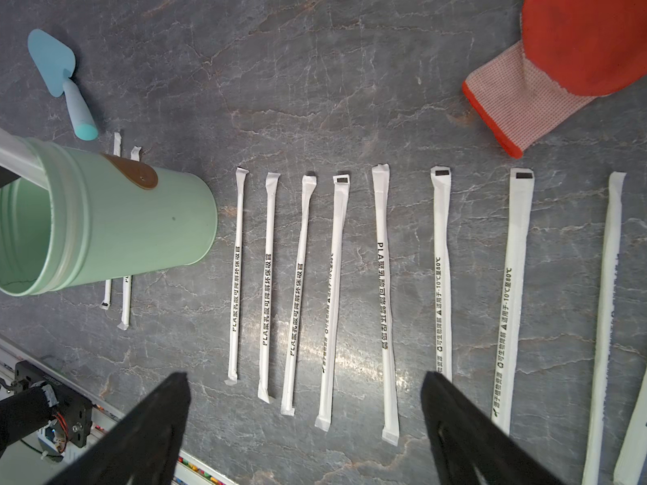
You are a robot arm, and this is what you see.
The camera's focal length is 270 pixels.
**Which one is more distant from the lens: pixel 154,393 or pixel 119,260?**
pixel 119,260

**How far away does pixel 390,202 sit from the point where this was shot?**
24.8 centimeters

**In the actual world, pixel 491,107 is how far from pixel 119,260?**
31.6 centimeters

